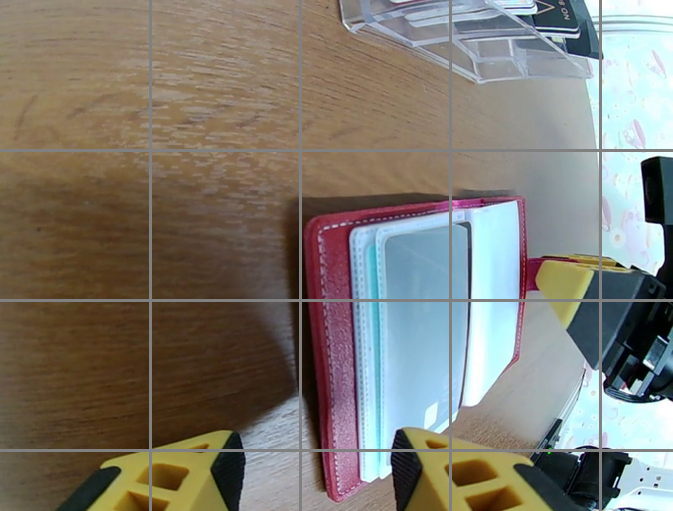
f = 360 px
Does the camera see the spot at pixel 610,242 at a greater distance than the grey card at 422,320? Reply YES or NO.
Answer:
YES
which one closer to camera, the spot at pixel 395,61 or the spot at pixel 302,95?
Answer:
the spot at pixel 302,95
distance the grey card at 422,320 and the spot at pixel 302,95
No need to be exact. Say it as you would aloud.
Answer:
eighty-two millimetres
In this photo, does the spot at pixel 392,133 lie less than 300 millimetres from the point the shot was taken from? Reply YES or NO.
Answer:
YES
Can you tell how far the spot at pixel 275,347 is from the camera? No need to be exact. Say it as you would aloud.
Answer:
ninety-four millimetres
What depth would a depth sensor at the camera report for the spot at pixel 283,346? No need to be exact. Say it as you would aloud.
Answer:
ninety-five millimetres
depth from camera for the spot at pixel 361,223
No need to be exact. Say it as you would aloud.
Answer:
one hundred millimetres
